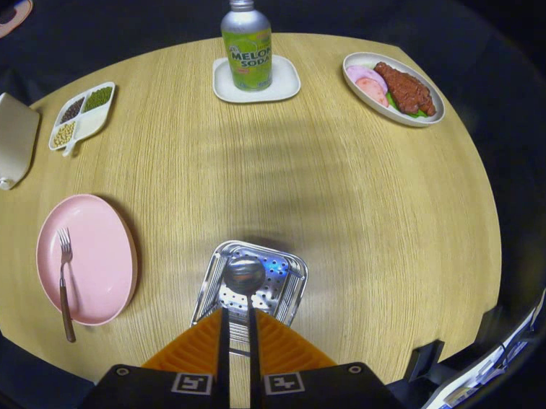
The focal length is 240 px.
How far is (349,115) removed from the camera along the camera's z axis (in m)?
0.323

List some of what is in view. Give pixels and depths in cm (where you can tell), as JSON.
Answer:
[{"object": "table", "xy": [349, 200], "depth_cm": 28.7}, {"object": "pink plate", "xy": [100, 258], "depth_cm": 25.6}, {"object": "fork", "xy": [64, 280], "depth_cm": 22.4}, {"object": "wire cutlery holder", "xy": [285, 287]}, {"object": "spoon", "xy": [243, 276]}]

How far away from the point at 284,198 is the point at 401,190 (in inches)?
6.39

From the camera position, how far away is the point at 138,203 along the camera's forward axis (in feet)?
0.944

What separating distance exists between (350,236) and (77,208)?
38.7cm

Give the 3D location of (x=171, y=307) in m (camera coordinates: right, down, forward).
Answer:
(-0.123, 0.148, 0.249)

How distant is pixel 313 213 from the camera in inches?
11.17

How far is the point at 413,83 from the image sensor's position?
1.014 ft

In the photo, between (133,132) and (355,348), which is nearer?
(355,348)

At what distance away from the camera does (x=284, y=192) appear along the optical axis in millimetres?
291

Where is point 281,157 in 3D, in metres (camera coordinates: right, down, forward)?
(0.012, -0.070, 0.304)

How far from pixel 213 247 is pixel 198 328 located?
17.1 centimetres

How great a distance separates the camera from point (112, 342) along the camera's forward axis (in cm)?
22.8

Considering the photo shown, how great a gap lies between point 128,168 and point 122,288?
201mm

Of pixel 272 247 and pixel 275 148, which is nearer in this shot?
pixel 272 247

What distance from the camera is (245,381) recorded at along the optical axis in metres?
0.218

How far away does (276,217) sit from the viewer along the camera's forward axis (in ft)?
0.929
